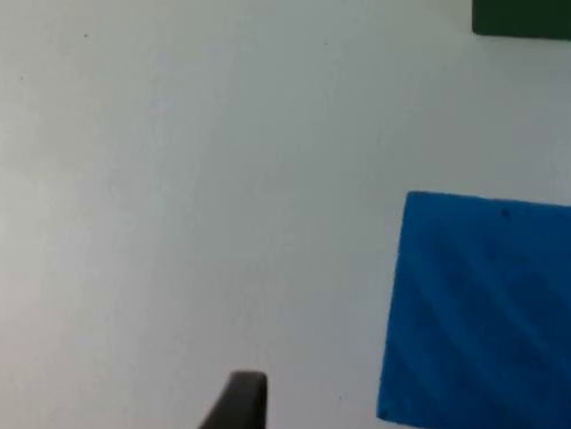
Prompt: Please estimate how far the spot at (x=468, y=361) lies from the blue cube located at (x=516, y=325).
Response: 1.2 centimeters

Prompt: Please estimate how far the spot at (x=419, y=299) lies from the spot at (x=86, y=199).
A. 22.0 centimeters
B. 13.5 centimeters
Response: B

Prompt: Please estimate how far the spot at (x=286, y=326) lies from the spot at (x=137, y=57).
A. 11.0 centimeters
B. 6.3 centimeters
Response: A

Prompt: Please estimate how far the spot at (x=87, y=345) lies from the spot at (x=184, y=55).
A. 2.4 centimeters
B. 5.0 centimeters
C. 1.2 centimeters
D. 10.3 centimeters
Response: D

Prompt: Say which is more distant from the camera: the spot at (x=184, y=55) or the blue cube located at (x=516, y=325).
A. the spot at (x=184, y=55)
B. the blue cube located at (x=516, y=325)
Response: A

Prompt: Is the distance from the camera to the spot at (x=419, y=299) smaller than the distance from the camera to the spot at (x=86, y=199)?
A. No
B. Yes
Response: B

